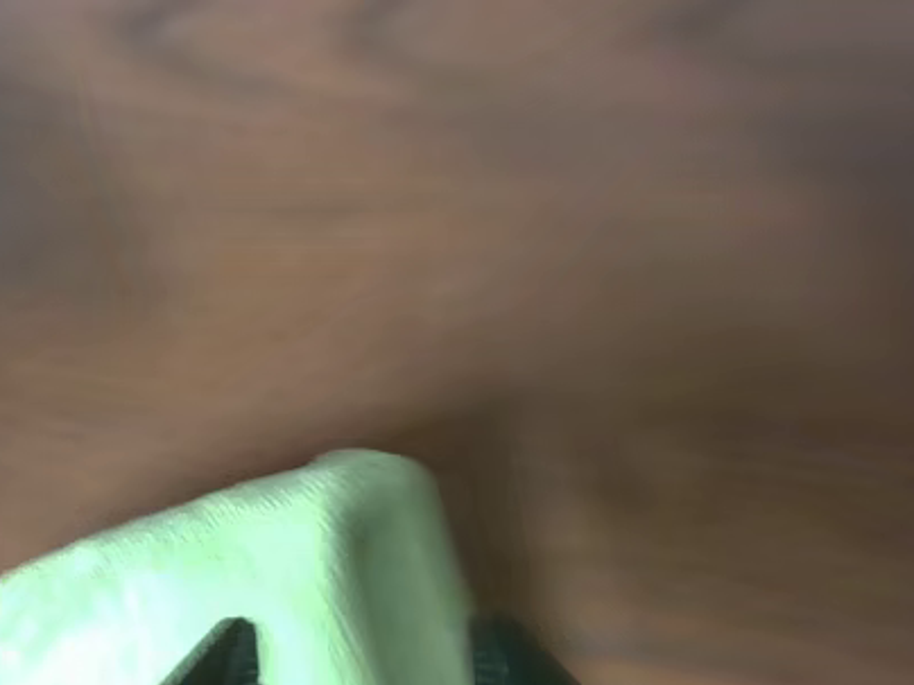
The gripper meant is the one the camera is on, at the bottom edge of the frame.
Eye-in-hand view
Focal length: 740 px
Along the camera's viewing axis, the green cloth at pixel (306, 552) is 7 in out.
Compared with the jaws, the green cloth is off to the left.
